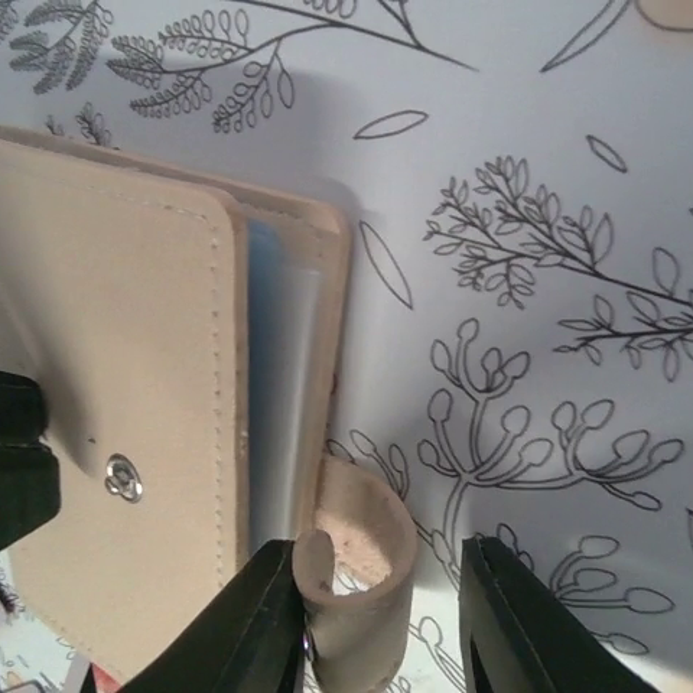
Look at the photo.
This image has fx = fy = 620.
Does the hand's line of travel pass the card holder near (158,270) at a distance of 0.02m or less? no
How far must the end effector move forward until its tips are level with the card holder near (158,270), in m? The card holder near (158,270) is 0.008m ahead.
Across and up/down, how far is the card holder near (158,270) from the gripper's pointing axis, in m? It's 0.032m to the left and 0.046m up in the gripper's frame.
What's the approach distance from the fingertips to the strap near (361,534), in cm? Roughly 0.9cm ahead of the tips.
